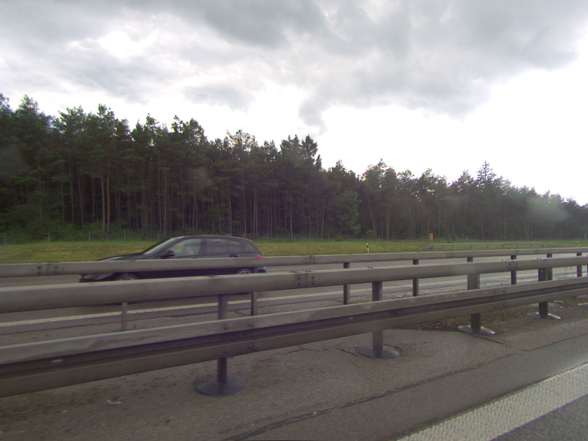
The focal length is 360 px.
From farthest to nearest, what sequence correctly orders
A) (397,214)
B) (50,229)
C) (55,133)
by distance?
(397,214)
(55,133)
(50,229)

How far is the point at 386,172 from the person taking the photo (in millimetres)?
66251

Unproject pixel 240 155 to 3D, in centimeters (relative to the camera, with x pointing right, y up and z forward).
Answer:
(-752, 875, 5080)

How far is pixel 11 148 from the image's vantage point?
34.2 m

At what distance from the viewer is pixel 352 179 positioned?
2755 inches

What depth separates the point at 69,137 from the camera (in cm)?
4024

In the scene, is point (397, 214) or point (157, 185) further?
point (397, 214)

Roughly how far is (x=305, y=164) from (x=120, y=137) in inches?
1001

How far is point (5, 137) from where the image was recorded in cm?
3464

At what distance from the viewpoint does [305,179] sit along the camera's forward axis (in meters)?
59.0

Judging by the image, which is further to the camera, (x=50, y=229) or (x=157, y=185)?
(x=157, y=185)

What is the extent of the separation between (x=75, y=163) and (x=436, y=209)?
197 feet

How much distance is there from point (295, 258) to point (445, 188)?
70.7 m

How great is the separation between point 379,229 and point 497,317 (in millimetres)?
62086

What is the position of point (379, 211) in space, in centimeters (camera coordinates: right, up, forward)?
(1531, 154, 6517)

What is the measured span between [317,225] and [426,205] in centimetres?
2376

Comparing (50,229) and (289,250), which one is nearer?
(289,250)

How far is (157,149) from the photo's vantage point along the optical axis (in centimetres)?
4187

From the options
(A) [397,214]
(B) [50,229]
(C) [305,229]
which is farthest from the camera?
(A) [397,214]

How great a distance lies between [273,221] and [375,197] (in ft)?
66.9

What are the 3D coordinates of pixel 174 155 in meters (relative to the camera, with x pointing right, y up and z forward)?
(-14.36, 7.48, 43.18)

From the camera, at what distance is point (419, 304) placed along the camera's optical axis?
4361 mm

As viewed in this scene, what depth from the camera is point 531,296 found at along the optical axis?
5.75 metres
